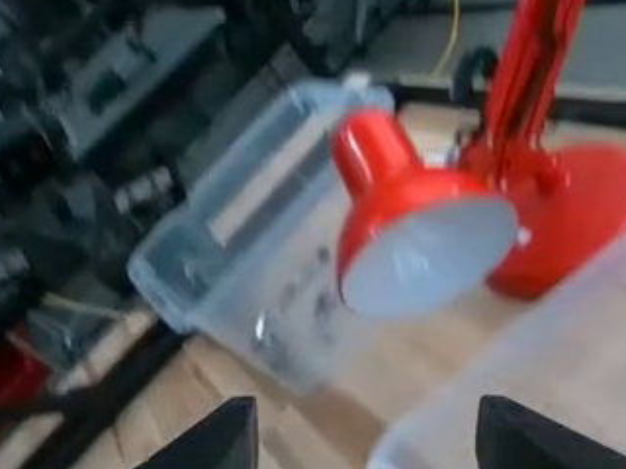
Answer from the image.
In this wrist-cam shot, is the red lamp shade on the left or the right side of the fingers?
right
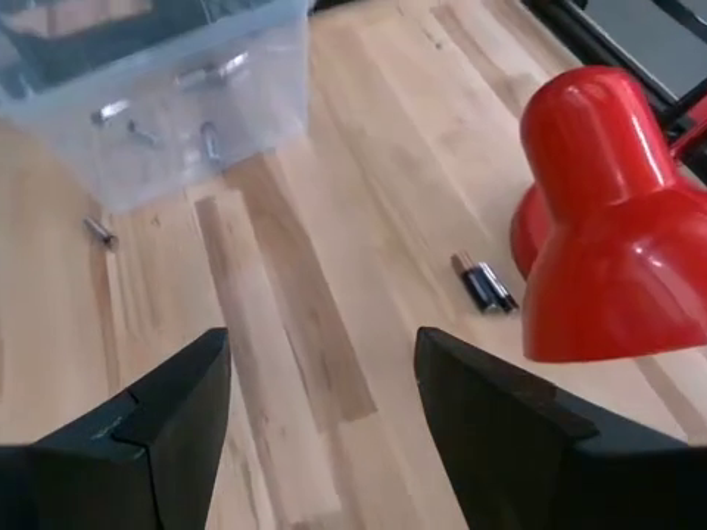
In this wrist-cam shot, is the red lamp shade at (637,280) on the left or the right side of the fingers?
right
